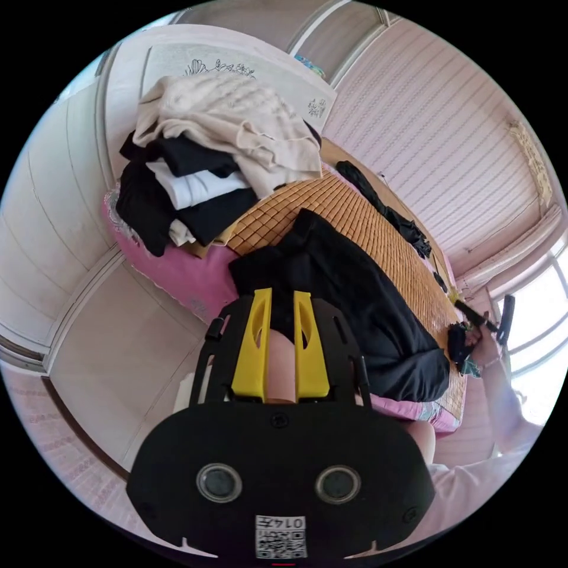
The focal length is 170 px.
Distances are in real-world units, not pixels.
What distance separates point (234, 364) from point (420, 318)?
93.3cm

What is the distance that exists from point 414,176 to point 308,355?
2403 millimetres

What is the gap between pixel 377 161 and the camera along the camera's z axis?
1.424 metres

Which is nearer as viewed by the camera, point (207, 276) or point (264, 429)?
point (264, 429)

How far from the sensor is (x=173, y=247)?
30.0 cm

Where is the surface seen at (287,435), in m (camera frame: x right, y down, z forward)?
(0.000, 0.046, 0.041)

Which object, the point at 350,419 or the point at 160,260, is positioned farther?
the point at 160,260

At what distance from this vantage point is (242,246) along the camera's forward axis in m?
0.385

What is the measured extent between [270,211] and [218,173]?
0.310 metres

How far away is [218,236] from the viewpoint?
33.2 centimetres

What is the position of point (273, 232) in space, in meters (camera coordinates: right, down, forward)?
(-0.038, -0.159, 0.442)

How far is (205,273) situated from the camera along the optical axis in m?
0.330

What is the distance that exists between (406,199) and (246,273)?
90.41 inches

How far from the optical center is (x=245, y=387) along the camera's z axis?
6.1 centimetres

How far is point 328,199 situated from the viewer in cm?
67.9

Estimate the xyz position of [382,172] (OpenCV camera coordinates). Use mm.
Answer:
(1144, -1409, 1493)

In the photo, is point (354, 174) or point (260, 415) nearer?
point (260, 415)

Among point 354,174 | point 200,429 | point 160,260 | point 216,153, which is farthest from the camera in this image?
point 354,174

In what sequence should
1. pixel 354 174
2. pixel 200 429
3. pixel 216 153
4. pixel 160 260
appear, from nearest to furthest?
pixel 200 429, pixel 216 153, pixel 160 260, pixel 354 174

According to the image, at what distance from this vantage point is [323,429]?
0.139 ft

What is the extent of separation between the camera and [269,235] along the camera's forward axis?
433 millimetres

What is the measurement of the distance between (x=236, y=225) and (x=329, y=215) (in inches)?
15.56
